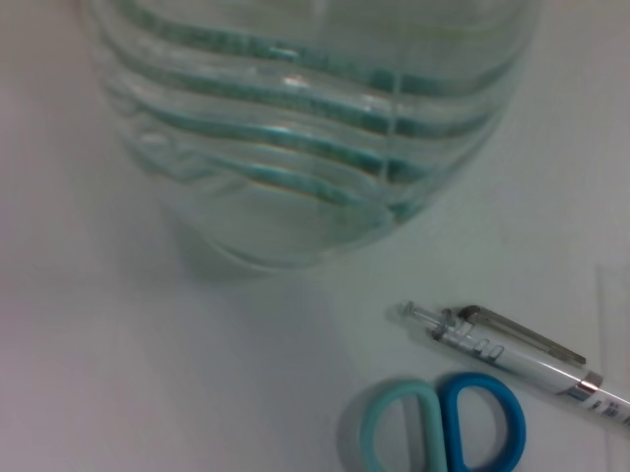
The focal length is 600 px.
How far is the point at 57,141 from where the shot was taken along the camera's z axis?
0.190m

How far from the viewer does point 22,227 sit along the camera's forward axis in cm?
18.7

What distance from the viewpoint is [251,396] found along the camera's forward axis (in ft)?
0.616

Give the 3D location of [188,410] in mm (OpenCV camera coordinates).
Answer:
(-37, 53, 186)

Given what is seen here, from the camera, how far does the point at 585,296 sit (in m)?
0.199

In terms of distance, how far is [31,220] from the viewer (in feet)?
0.615

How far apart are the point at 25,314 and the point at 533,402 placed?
0.162 m

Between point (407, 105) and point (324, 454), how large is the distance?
11.4 cm

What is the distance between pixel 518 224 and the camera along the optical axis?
20.0cm

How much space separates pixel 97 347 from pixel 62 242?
0.113ft

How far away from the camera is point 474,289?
19.6 centimetres

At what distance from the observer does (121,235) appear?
189 mm

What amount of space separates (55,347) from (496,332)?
13.6cm

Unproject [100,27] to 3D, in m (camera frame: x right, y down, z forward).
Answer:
(-0.066, -0.067, 0.192)

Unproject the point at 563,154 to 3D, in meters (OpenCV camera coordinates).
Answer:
(0.086, -0.028, 0.203)

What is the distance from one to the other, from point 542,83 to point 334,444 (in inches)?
5.44

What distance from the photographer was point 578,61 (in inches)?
8.13

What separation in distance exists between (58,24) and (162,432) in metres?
0.133
